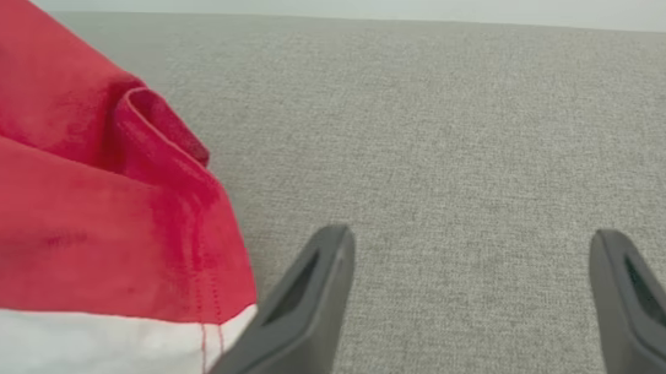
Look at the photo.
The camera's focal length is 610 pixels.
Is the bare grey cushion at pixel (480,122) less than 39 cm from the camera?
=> yes
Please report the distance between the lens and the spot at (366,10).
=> 65.6 cm.
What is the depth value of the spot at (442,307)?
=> Looks like 20.6 cm.
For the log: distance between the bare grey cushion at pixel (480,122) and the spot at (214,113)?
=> 13.6 cm or so.
